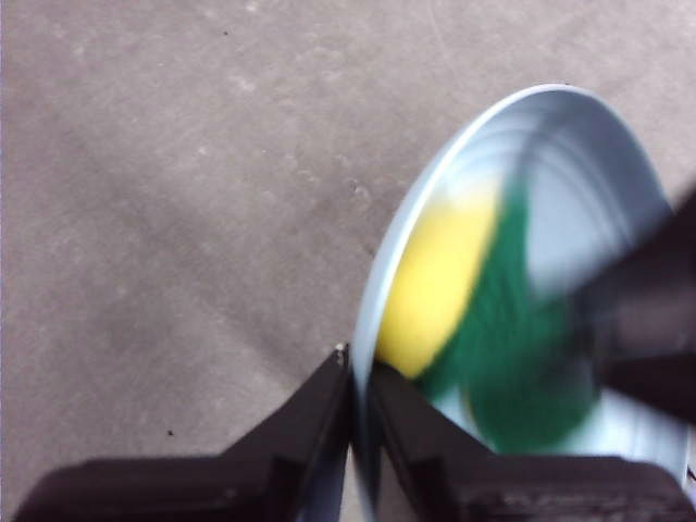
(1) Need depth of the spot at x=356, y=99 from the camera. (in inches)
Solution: Estimated at 18.3 in.
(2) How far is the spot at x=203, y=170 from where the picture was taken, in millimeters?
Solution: 411 mm, roughly.
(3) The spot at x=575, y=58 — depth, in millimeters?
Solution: Around 532 mm.
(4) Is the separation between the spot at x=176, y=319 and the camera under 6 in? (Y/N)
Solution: N
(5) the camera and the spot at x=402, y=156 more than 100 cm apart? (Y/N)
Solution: N
